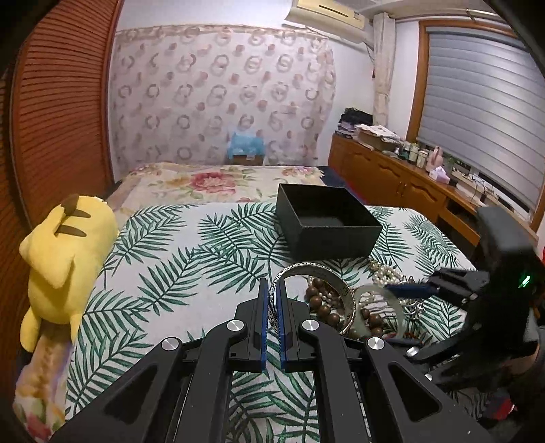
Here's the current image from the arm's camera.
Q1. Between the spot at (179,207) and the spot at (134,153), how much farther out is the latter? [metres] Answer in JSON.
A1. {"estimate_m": 1.34}

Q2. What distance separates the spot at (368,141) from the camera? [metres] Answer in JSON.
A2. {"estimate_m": 1.69}

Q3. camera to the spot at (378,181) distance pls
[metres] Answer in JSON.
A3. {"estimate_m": 1.61}

